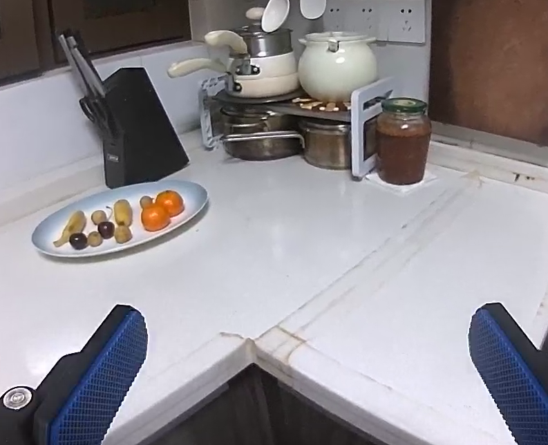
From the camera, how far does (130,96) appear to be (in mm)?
746

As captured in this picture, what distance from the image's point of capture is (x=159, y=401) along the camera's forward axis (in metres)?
0.377

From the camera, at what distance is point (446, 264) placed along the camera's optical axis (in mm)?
529

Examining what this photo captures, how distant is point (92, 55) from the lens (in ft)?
2.721

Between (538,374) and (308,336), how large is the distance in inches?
14.94

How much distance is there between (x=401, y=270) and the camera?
0.531 m

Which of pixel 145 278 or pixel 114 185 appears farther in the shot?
pixel 114 185

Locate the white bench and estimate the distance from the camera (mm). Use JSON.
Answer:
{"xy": [300, 256], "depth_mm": 579}

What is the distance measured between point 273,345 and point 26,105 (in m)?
0.649

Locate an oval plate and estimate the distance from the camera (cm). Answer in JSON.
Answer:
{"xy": [190, 198], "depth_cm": 74.0}

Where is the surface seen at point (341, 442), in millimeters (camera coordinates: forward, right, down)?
(435, 71, 252)

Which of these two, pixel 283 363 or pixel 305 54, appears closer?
pixel 283 363

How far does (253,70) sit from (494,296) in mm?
634

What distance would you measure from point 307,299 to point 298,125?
1.579 ft

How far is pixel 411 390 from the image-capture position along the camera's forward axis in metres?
0.361

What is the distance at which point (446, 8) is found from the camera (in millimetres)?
658

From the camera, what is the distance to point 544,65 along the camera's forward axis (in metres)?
0.575

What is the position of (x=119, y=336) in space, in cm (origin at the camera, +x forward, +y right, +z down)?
(10.0, -3.9, 2.9)

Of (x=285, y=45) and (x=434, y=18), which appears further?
(x=285, y=45)
